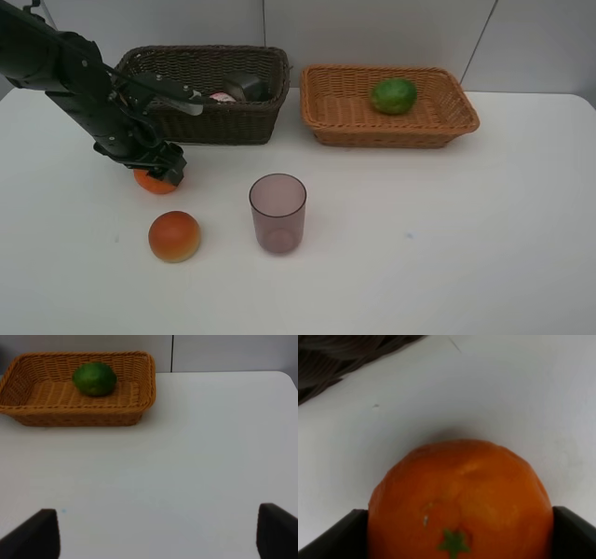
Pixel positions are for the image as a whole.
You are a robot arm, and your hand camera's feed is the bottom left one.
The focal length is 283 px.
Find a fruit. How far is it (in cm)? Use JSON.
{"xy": [94, 378], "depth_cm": 57.8}
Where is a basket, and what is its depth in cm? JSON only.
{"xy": [79, 417], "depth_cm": 52.4}
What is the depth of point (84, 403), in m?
0.61
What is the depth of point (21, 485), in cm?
46.3
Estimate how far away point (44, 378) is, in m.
0.66
